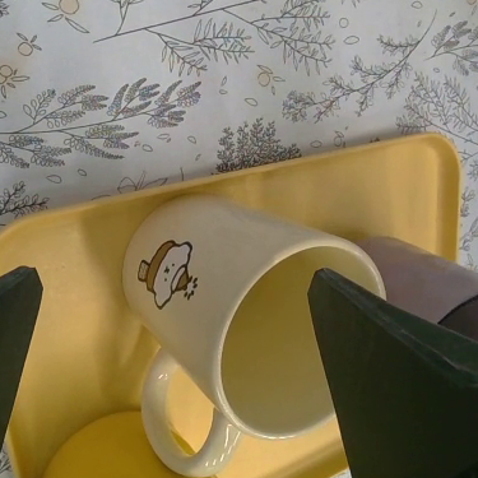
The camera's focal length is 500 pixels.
Operator: If I put my fingers on the right side of the yellow mug near (107, 470), from the camera's view, are they between the yellow mug near (107, 470) and the cream mug near (217, 272)?
Robot: yes
Operator: If the cream mug near (217, 272) were pushed sideways until it fit snugly against the yellow mug near (107, 470), which way would it travel in the photo, right or left?
Robot: left
Operator: With a dark bar growing down from the image's top, would the cream mug near (217, 272) stay uncovered longer than the yellow mug near (107, 470)?
Robot: no
